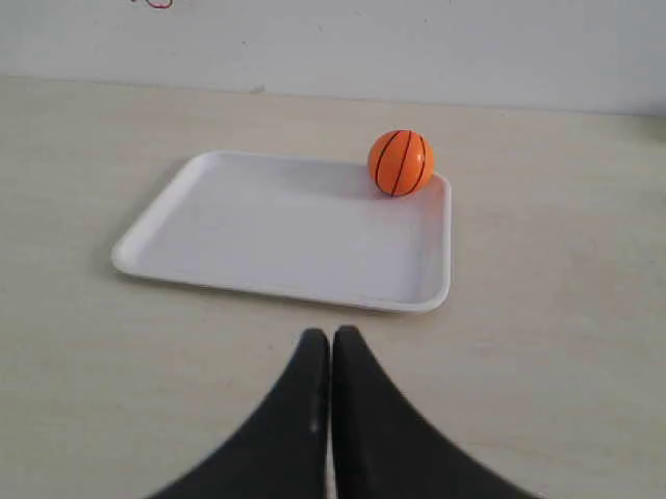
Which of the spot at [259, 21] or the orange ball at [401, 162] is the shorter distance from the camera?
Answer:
Going with the orange ball at [401, 162].
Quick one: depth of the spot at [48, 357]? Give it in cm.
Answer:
That's 33.6 centimetres.
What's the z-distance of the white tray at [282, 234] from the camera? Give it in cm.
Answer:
Roughly 43.5 centimetres.
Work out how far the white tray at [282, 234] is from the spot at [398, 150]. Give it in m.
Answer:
Best guess: 0.123 metres.
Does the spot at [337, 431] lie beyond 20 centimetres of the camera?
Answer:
No
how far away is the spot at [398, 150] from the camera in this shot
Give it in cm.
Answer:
The spot at [398, 150] sits about 44.2 centimetres away.
